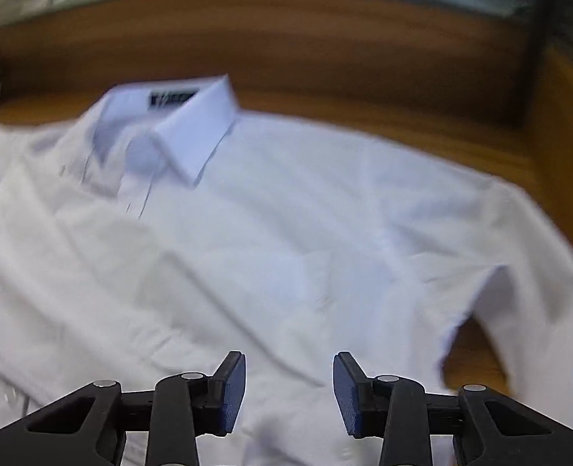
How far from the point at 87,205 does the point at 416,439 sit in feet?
0.98

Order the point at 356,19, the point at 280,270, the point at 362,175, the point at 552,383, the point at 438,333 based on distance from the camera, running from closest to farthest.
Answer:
the point at 552,383, the point at 438,333, the point at 280,270, the point at 362,175, the point at 356,19

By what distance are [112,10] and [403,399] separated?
569 millimetres

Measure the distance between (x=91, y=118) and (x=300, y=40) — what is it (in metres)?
0.25

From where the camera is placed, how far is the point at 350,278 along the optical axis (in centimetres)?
23.4

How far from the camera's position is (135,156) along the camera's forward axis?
33.3 centimetres

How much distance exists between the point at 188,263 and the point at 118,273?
4.8 cm

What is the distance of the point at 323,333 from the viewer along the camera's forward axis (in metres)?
0.21

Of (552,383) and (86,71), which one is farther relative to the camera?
(86,71)

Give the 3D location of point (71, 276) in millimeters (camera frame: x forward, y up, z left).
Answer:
(241, -27, 145)

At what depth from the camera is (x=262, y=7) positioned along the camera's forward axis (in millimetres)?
422

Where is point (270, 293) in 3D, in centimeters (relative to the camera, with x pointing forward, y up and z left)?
(23.0, -3.5, 0.9)

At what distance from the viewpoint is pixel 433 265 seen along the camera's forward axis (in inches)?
9.18

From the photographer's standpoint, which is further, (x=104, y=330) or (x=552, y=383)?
(x=104, y=330)

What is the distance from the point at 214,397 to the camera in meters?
0.09

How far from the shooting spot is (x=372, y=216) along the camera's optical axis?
0.27 meters

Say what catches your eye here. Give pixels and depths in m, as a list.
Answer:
- crisp white shirt (275,234): 0.263 m

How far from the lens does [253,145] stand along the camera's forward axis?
1.126 ft
